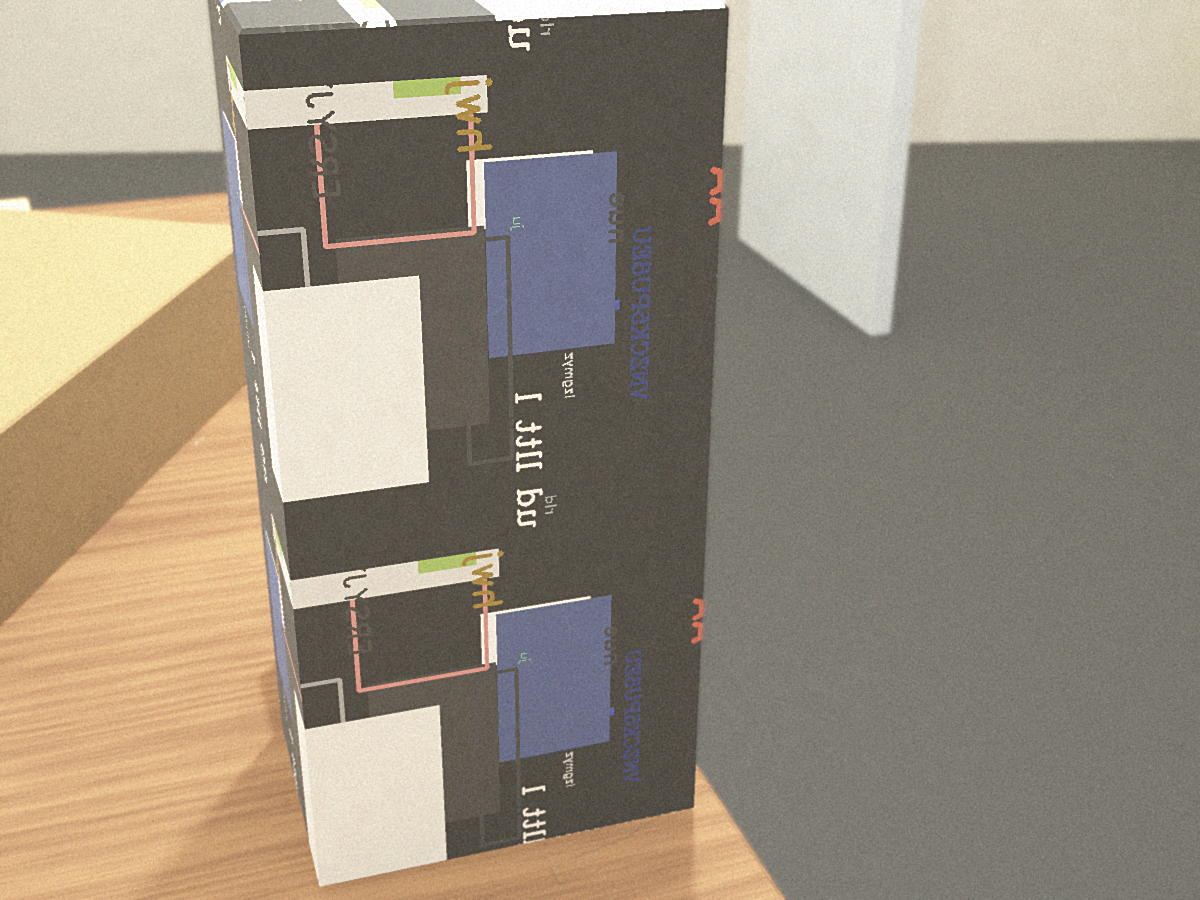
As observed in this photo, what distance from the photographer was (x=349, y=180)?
26.0 centimetres

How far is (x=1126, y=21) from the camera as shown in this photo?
10.694ft

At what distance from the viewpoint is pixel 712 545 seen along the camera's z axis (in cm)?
177.8

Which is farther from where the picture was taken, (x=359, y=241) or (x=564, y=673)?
(x=564, y=673)

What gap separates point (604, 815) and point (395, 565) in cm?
8.3

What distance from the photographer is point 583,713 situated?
32.4 cm

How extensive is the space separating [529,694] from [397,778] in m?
0.032

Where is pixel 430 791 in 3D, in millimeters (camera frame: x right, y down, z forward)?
(-35, 71, 321)

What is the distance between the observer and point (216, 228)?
0.549m

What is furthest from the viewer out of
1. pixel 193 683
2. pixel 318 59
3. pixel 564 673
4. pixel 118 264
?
pixel 118 264

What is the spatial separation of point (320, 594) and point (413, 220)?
0.075 m

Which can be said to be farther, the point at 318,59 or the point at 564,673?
the point at 564,673

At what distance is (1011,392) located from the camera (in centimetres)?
216.8

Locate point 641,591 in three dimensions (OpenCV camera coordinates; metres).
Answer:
(0.008, 0.029, 0.315)

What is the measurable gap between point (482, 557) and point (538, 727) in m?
0.044

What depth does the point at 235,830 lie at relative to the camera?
33.9 centimetres

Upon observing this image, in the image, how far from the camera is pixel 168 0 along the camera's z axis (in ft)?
10.165

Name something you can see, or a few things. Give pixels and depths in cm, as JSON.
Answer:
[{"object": "box", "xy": [478, 404], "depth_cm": 28.5}]
